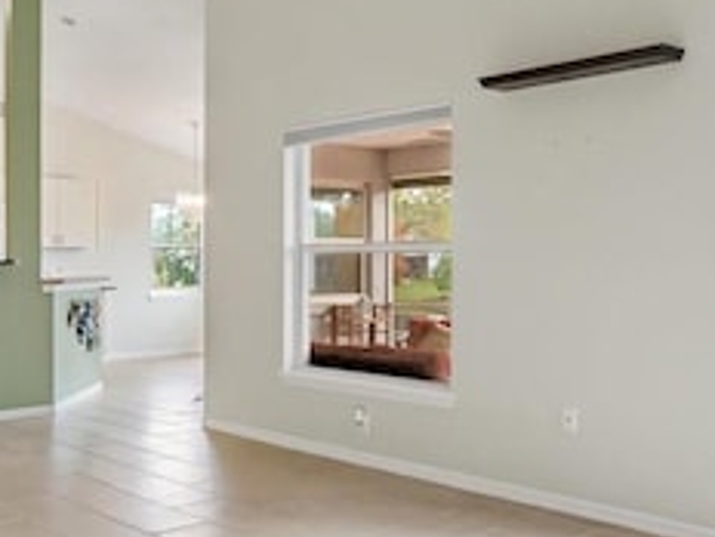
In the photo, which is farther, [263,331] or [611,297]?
[263,331]

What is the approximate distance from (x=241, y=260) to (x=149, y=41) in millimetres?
2802

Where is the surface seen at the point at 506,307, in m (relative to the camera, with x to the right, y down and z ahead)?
(0.69, 0.18, 4.45)

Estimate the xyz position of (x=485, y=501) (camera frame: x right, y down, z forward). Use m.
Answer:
(0.58, 1.09, 4.39)

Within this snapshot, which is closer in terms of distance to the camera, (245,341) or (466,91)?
(466,91)

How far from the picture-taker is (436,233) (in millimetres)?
5041

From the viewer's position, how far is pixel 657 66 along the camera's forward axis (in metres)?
3.86

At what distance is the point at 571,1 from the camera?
4.14 m

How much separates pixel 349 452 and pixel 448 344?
84 cm

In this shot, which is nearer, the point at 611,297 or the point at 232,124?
the point at 611,297

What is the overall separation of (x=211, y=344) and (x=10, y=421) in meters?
1.56

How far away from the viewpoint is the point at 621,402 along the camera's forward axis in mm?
4020

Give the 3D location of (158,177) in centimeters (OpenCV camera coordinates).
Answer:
(-246, -112, 1125)

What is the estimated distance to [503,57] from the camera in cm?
440

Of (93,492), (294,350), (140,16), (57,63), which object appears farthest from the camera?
(57,63)

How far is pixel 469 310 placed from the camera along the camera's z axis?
4.61 m

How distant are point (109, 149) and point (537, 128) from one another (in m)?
7.49

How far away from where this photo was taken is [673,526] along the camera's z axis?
3.85 meters

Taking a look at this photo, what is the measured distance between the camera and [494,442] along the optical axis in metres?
4.51

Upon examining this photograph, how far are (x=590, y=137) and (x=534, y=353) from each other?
1002mm

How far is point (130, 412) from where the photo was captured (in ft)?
22.5

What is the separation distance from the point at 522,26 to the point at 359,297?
1.95 meters

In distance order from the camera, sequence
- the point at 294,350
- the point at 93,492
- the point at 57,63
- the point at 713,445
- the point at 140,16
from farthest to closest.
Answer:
the point at 57,63, the point at 140,16, the point at 294,350, the point at 93,492, the point at 713,445
